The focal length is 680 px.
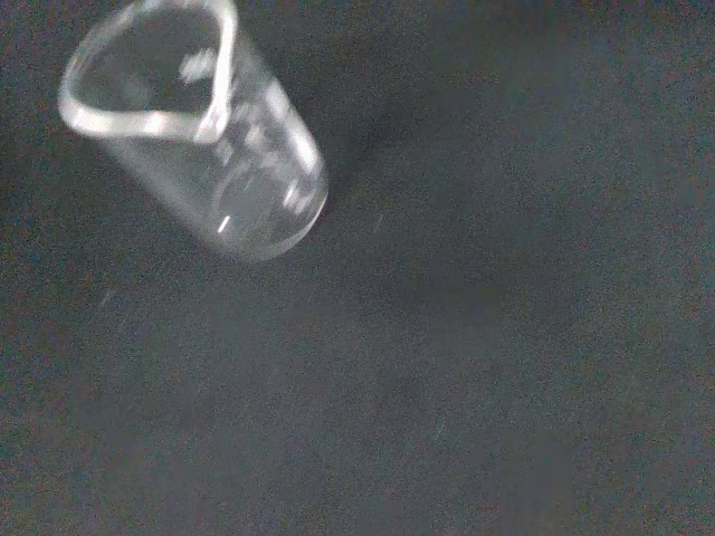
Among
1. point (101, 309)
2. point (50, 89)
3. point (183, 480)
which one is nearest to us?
point (183, 480)

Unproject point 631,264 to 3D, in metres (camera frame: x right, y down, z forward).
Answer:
(0.080, -0.001, 0.204)

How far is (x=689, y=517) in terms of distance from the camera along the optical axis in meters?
0.169

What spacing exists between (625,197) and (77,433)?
7.65 inches

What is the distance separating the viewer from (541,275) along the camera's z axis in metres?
0.211

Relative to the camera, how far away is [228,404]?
22.0 cm

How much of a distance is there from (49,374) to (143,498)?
2.53 inches

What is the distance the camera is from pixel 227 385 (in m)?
0.223

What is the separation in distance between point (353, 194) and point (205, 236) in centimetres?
5.9

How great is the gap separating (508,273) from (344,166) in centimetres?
7.6

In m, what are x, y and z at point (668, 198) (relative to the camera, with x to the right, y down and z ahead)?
(0.094, -0.022, 0.211)

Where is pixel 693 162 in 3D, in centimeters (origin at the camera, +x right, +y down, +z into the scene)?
(10.4, -3.3, 21.5)

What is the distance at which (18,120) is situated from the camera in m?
0.322

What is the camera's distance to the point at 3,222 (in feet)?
0.954

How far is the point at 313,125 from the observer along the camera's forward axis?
26.7 cm

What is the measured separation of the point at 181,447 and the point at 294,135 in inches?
4.18

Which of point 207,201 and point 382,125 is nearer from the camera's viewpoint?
point 207,201

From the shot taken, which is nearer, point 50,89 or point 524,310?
point 524,310

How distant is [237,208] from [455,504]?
110 mm

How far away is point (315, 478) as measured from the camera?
0.656ft

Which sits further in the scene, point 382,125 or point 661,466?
point 382,125

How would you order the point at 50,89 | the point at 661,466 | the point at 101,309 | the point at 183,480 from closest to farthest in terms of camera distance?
the point at 661,466 < the point at 183,480 < the point at 101,309 < the point at 50,89

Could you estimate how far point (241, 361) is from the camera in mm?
226
